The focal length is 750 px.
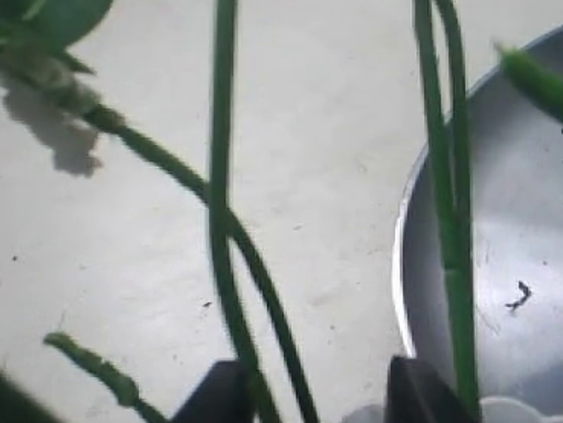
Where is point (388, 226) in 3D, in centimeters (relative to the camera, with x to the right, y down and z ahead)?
(3.9, 0.6, 27.1)

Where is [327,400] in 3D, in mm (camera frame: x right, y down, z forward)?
(15, 60, 240)

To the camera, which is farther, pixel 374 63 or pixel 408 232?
pixel 374 63

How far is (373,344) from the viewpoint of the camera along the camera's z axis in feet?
0.808

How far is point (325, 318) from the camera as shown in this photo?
25.7 cm

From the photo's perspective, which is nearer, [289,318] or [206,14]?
[289,318]

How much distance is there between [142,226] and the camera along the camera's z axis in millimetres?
308

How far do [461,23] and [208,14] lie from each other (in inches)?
5.07

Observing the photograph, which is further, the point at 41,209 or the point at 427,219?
the point at 41,209

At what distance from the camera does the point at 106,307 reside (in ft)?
0.950

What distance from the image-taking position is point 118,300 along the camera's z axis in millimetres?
290

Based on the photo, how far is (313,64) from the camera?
13.12 inches

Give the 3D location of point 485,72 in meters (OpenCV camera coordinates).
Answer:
(0.082, -0.056, 0.297)

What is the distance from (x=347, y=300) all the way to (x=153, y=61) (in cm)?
17.2

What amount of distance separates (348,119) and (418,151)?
0.119 feet

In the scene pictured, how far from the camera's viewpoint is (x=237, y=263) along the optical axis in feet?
0.928

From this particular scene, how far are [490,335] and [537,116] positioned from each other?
0.295 feet

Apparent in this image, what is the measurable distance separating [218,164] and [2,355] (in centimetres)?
11.0

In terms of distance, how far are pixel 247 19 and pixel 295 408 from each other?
20.1 cm

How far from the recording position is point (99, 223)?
316mm

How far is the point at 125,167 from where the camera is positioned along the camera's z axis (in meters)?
0.331
